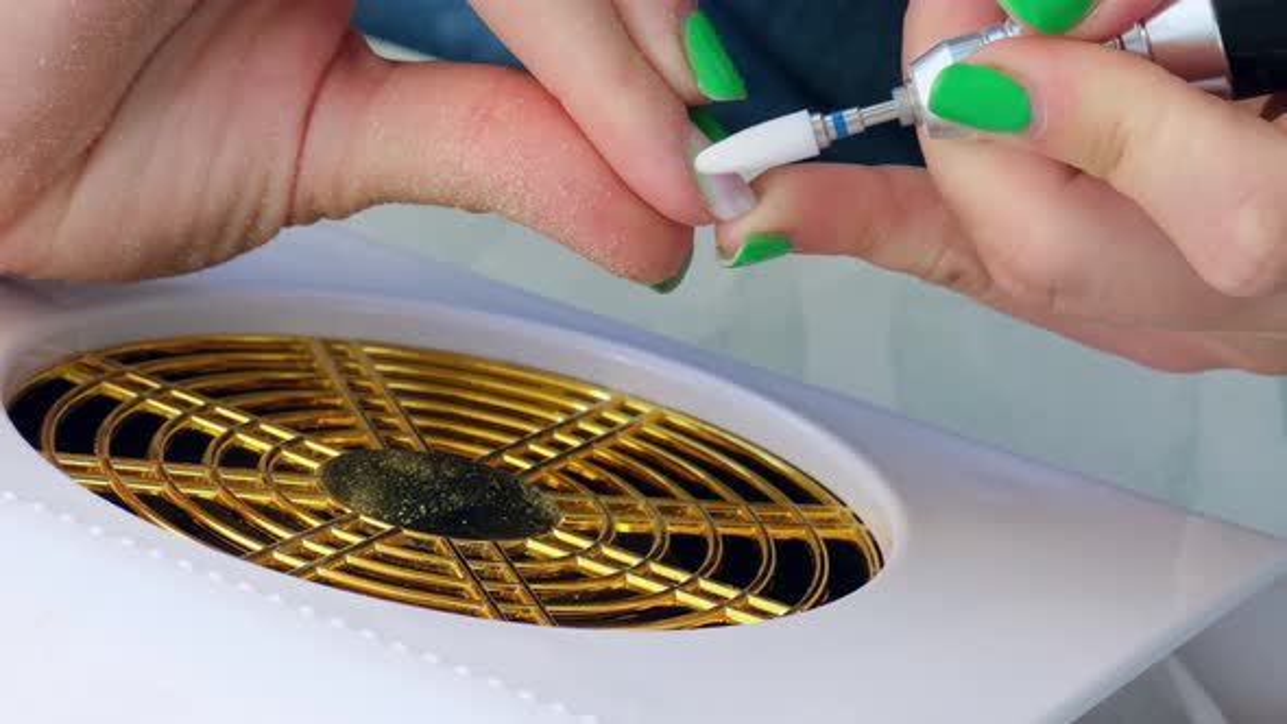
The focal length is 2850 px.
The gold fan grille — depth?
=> 379 millimetres.
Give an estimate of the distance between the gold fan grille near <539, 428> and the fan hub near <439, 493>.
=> 32 millimetres.
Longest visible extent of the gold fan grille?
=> 111 millimetres.
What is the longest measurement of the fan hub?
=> 30 millimetres.
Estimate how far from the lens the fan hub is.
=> 350 millimetres.
